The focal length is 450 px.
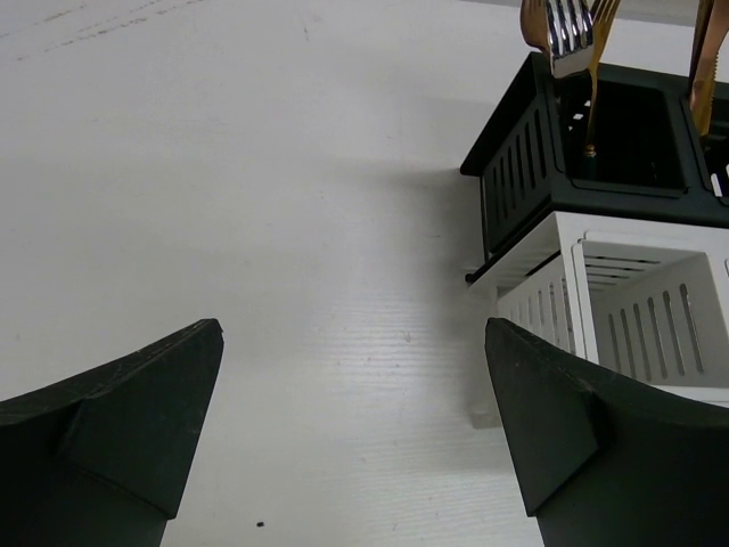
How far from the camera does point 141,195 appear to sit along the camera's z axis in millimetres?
337

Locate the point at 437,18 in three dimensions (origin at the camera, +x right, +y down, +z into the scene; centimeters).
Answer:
(7.2, -26.6, 45.1)

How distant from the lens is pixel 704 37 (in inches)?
10.07

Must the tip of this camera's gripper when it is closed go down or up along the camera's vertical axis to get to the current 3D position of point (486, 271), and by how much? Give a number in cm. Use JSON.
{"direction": "up", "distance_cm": 2.2}

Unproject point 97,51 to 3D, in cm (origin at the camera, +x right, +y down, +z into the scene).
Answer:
(-22.9, -19.3, 37.4)

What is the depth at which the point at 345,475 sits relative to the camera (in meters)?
0.29

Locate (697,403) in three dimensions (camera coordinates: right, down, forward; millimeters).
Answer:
(58, 22, 77)

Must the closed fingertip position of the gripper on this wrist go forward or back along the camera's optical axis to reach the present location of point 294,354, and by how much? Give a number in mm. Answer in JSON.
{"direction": "forward", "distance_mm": 165}

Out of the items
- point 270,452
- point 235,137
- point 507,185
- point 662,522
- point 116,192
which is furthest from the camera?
point 235,137

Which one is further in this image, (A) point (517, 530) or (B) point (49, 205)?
(B) point (49, 205)

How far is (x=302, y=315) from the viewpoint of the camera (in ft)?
1.07

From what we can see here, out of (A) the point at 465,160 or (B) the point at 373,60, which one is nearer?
(A) the point at 465,160

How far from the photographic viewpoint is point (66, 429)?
74mm

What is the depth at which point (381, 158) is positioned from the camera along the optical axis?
38.1 cm

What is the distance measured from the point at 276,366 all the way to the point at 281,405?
2.7cm

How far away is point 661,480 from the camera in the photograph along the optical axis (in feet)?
0.20

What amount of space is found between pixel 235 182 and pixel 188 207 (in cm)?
4.1

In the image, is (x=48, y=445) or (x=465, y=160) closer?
(x=48, y=445)

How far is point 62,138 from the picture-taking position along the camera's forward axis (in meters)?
0.34

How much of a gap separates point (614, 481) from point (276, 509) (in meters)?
0.26

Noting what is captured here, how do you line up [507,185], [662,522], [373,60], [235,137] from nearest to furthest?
[662,522]
[507,185]
[235,137]
[373,60]

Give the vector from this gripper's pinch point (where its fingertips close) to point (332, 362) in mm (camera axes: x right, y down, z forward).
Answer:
(-20, 43, 167)

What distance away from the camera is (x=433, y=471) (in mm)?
303

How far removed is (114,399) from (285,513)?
22.9 centimetres

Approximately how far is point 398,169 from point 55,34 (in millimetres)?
312

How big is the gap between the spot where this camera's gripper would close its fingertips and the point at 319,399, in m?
0.17

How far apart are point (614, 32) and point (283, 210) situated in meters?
0.42
